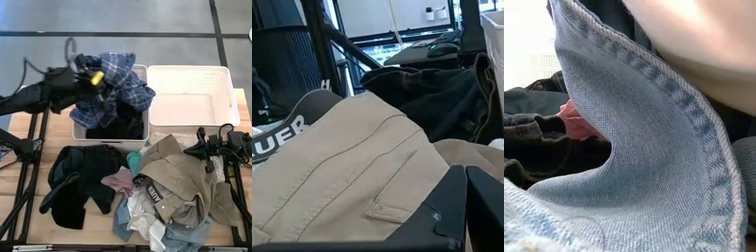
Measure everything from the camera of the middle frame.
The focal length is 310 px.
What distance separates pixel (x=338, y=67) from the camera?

860 mm

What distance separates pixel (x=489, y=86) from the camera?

378 mm

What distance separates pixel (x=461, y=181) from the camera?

86 mm

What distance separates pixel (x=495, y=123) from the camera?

366 mm

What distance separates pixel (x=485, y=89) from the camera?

383 mm

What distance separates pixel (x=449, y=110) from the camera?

461 mm

